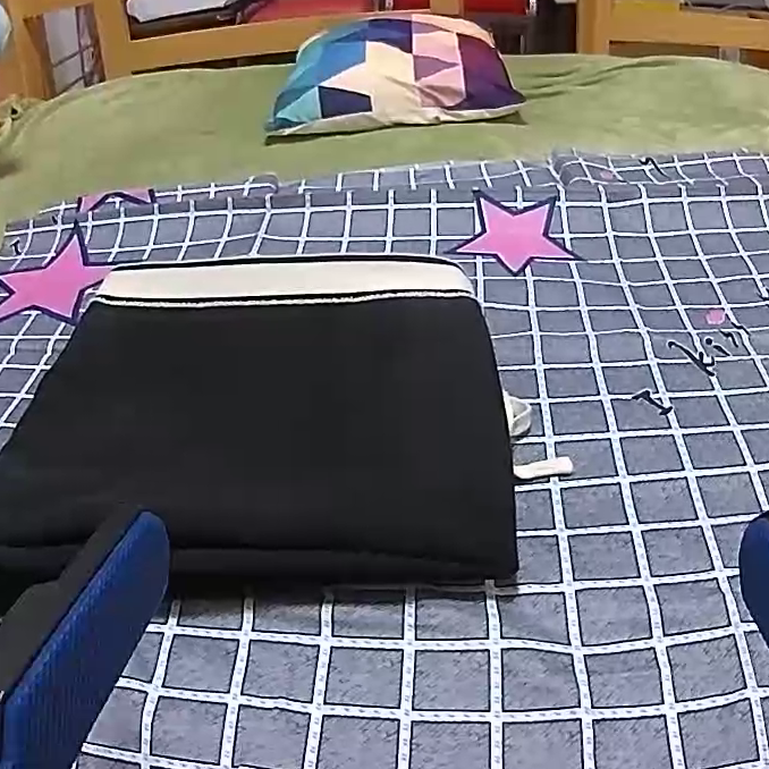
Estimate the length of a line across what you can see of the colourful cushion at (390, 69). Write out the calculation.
Physical size ~ 31.5 cm
Edges: (288, 78), (501, 60)
Size in the image = sqrt((501 - 288)**2 + (78 - 60)**2) = 214 px
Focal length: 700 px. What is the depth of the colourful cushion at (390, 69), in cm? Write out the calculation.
Depth = focal length * physical size / size in the image = 700 * 31.5 / 214 = 103.0 cm
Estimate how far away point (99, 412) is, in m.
0.409
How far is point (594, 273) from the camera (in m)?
0.618
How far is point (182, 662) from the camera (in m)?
0.304
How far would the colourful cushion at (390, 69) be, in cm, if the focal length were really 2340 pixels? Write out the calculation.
Depth = focal length * physical size / size in the image = 2340 * 31.5 / 214 = 344.4 cm
